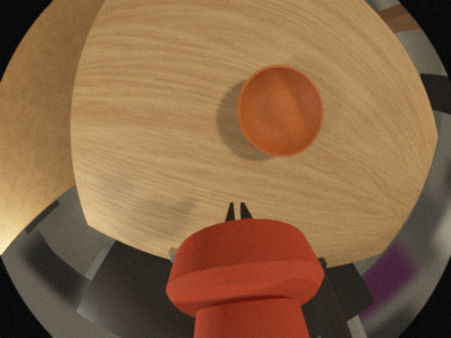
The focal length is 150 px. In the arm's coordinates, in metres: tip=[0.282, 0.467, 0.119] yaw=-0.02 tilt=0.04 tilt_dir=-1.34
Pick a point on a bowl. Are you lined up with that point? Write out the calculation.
Bowl: at (280, 110)
Going straight down, the gripper lands at: (232, 176)
Offset right in the image: about 0.054 m
Offset up in the image: about 0.084 m
Image right, in the arm's axes = (cos(yaw), sin(yaw)) = (cos(-0.02), sin(-0.02)) = (1.000, -0.020)
Image up, in the arm's axes = (-sin(yaw), cos(yaw)) = (0.020, 1.000)
Move = offset right * image right + offset up * image up = 0.054 * (1.000, -0.020) + 0.084 * (0.020, 1.000) = (0.056, 0.083) m
New position = tip + move = (0.282, 0.467) + (0.056, 0.083) = (0.338, 0.550) m
Length of the move = sqrt(0.056^2 + 0.083^2) = 0.100 m
Lined up (within 0.02 m)? 0.100 >= 0.02, so no
